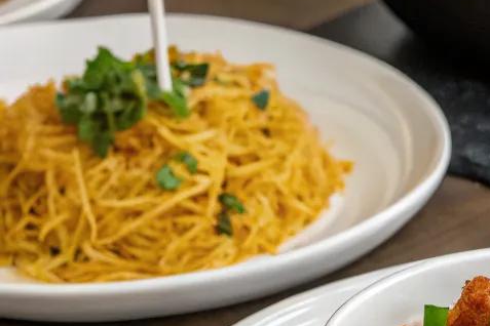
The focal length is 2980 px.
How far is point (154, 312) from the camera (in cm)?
114.3
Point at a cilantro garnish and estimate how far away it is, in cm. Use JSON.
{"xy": [120, 96], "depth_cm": 119.9}
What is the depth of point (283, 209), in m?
1.204
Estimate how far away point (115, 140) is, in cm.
119.0
